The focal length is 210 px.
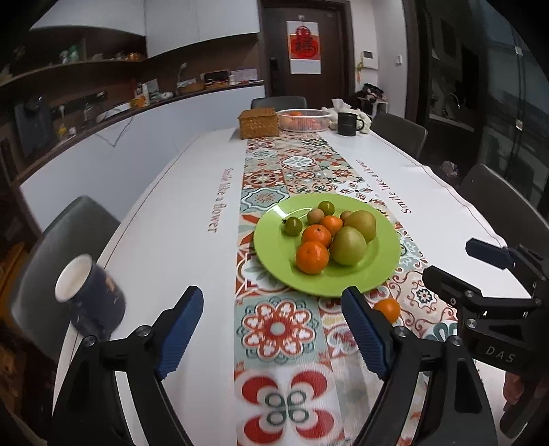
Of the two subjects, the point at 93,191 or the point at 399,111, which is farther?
the point at 399,111

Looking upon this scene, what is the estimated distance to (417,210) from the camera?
0.360 m

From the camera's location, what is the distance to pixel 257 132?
775 millimetres

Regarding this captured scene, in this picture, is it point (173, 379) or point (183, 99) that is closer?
point (173, 379)

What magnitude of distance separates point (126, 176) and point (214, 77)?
1.300m

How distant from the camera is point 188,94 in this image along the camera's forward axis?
1477mm

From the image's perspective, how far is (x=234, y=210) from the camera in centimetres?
39.6

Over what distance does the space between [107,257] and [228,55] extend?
2.081 metres

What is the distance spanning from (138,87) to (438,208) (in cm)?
194.9

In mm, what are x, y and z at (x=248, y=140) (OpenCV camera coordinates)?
(-92, -361, 765)

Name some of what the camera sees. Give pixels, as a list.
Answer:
- dark blue mug (91, 300)

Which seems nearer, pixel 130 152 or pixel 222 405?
pixel 222 405

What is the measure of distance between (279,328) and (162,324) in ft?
0.524

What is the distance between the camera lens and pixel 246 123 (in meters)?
0.745

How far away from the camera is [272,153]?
627 mm

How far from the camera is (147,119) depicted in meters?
1.179

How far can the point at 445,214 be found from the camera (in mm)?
345

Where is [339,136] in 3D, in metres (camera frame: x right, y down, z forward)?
(0.274, -0.392, 0.762)
